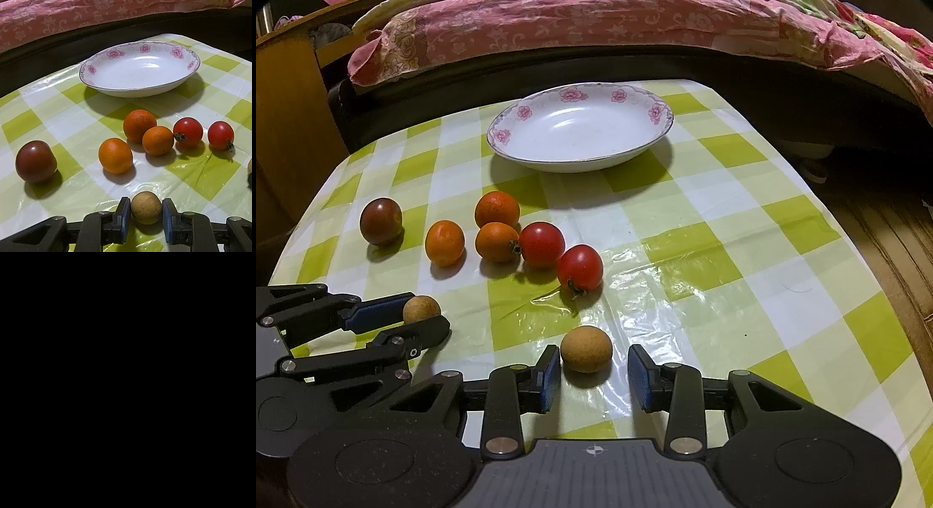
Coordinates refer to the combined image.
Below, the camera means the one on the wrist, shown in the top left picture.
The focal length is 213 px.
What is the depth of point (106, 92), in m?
0.251
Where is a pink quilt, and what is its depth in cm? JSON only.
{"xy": [87, 3], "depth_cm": 33.1}
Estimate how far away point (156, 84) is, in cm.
29.5
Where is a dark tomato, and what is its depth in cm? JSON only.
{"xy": [36, 161], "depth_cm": 17.1}
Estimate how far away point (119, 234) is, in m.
0.102
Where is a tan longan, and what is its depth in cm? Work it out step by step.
Position in the image: (146, 207)
Edge pixels: (146, 191), (146, 225)
Size in the image = 225 - 191 = 34 px
Physical size ≈ 2.5 cm
Distance from the camera = focal length * physical size / size in the image = 213 * 2.5 / 34 = 15.7 cm
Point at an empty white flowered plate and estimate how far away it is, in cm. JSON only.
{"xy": [116, 53], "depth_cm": 34.9}
